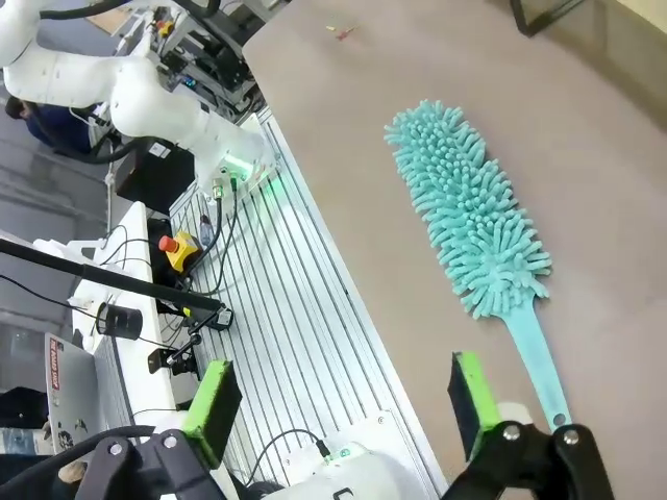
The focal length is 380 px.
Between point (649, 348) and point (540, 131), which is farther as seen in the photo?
point (540, 131)

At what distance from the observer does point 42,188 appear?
2.859 m

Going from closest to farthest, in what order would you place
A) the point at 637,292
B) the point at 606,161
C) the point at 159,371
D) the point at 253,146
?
the point at 637,292, the point at 606,161, the point at 159,371, the point at 253,146

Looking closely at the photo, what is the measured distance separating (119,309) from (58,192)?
10.534ft

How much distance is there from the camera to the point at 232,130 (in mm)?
853

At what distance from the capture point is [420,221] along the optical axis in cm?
46.4

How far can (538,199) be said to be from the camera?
1.258 feet

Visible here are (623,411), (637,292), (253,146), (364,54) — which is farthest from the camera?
(253,146)

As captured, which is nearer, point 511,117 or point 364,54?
point 511,117

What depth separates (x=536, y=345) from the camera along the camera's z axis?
1.122 ft

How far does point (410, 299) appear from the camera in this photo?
1.459 ft

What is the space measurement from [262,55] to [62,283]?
3.280 m

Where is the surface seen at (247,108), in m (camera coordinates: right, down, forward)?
(-0.581, -1.014, 2.389)

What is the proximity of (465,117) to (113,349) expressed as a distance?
99.8 cm

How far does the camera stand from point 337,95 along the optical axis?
2.016 ft

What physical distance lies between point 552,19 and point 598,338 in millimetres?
452

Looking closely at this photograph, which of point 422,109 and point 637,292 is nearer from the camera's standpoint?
point 637,292

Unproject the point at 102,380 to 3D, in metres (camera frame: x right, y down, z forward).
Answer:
(-0.657, 0.350, 0.898)

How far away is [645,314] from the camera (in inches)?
11.24

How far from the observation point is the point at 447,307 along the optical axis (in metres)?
0.415

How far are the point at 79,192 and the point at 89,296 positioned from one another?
2910 millimetres

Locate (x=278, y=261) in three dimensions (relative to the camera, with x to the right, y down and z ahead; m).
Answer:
(-0.113, 0.008, 0.784)

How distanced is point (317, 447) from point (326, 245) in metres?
0.371
